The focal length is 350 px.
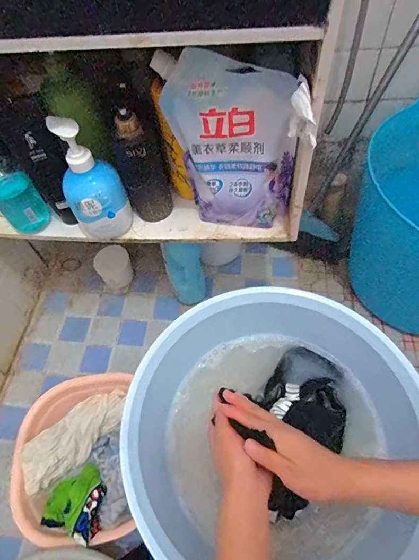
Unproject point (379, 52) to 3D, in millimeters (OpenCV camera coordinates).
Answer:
(345, -462, 703)

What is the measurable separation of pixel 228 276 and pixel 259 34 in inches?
26.55

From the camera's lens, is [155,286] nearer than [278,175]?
No

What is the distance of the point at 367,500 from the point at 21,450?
0.59m

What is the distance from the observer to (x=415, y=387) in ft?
1.49

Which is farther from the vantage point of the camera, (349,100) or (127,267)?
(127,267)

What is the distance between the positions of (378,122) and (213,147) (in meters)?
0.56

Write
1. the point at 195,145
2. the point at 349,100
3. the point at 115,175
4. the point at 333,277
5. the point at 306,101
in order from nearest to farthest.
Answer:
the point at 306,101, the point at 195,145, the point at 115,175, the point at 349,100, the point at 333,277

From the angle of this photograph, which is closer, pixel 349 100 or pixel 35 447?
pixel 35 447

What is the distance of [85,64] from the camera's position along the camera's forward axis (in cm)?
48.0

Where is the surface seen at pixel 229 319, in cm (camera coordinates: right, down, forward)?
(3.5, 7.1, 61.8)

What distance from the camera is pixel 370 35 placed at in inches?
27.23

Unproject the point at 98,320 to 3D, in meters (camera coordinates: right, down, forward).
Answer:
(-0.283, 0.103, 0.887)

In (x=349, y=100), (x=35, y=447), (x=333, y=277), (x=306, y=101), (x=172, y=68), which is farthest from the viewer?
(x=333, y=277)

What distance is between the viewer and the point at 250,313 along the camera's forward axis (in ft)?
2.01

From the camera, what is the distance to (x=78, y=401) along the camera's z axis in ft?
2.35

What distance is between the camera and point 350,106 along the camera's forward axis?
31.40 inches

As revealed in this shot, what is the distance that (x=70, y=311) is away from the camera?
2.953 feet

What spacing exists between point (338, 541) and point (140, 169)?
22.30 inches

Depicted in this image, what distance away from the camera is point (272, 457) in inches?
14.28

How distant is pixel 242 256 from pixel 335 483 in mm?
692

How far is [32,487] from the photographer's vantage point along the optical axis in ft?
1.96

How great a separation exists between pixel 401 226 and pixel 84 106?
2.691ft
